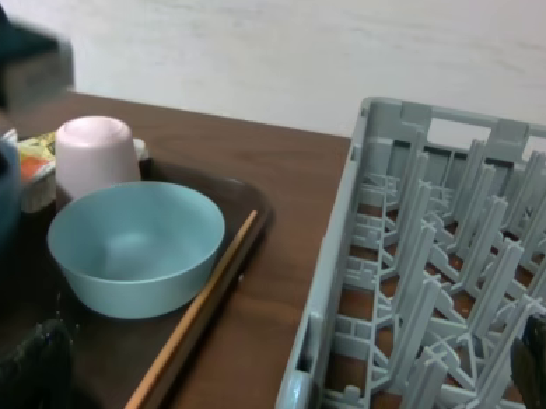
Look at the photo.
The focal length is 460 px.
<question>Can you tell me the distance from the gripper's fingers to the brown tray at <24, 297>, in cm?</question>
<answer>Looks like 28.2 centimetres.</answer>
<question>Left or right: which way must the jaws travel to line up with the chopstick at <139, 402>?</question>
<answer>Hmm, left.</answer>
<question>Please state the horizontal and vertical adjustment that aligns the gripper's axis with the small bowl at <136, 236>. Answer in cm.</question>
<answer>It's 12.4 centimetres left and 11.6 centimetres down in the gripper's frame.</answer>
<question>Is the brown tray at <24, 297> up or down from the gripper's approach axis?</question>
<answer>In the gripper's frame, pointing straight at the brown tray at <24, 297> requires the gripper to move down.</answer>
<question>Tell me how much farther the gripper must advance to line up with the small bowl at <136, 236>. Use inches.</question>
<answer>9.8 inches forward.</answer>
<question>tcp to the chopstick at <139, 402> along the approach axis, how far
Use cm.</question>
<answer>That'd be 10.4 centimetres.</answer>
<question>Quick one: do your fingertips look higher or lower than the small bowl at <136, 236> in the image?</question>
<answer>The fingertips are lower in the image.</answer>
